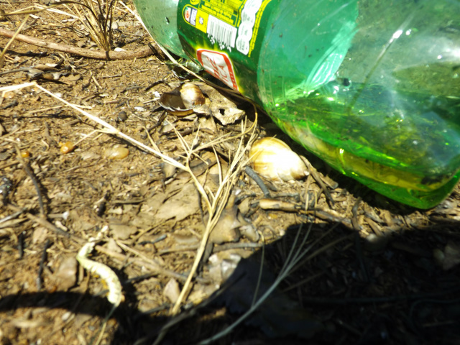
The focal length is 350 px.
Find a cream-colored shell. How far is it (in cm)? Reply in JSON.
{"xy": [277, 160], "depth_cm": 20.8}
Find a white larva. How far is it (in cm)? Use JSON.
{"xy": [101, 273], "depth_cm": 16.0}
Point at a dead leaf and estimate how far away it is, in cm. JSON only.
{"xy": [221, 106], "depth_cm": 24.9}
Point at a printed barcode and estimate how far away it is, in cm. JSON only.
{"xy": [221, 31], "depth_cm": 22.3}
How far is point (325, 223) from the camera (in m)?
0.19
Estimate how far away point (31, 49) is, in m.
0.28
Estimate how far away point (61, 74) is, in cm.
26.0
